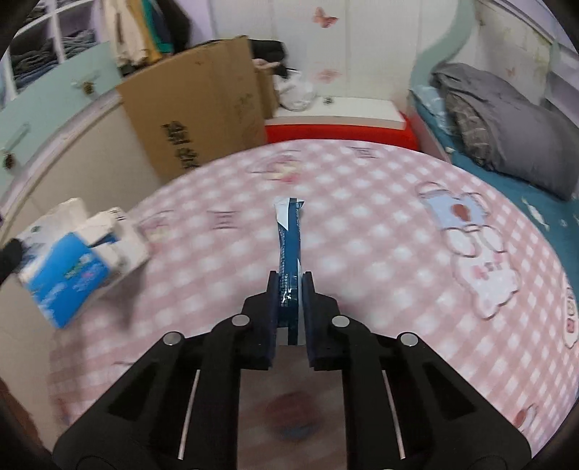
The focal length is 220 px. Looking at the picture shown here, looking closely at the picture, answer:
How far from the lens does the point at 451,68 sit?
2.312 ft

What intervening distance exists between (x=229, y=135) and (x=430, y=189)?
648 millimetres

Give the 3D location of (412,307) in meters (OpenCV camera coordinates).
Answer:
(0.075, 0.052, 0.115)

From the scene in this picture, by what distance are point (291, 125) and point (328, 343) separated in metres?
1.038

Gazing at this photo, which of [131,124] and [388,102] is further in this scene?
[388,102]

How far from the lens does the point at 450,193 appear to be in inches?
6.67

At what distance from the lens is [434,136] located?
786 mm

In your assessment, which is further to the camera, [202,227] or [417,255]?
[202,227]

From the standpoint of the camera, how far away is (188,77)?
50.2 centimetres

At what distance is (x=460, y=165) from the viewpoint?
1.994ft

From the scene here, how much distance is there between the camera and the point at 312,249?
151mm

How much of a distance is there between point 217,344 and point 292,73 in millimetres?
1188

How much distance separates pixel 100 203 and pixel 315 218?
0.822 m

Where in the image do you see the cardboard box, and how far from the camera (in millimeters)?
(203, 108), 592 millimeters

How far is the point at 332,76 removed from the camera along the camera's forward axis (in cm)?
103.2

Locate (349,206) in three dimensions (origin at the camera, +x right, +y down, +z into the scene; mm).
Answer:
(46, -12, 172)

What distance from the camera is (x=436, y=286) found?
0.395 ft

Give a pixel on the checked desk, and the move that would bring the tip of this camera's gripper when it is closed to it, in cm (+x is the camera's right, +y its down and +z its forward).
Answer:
(380, 253), offset (6.0, -1.6, 1.4)

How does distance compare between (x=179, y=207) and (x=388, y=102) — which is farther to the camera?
(x=388, y=102)
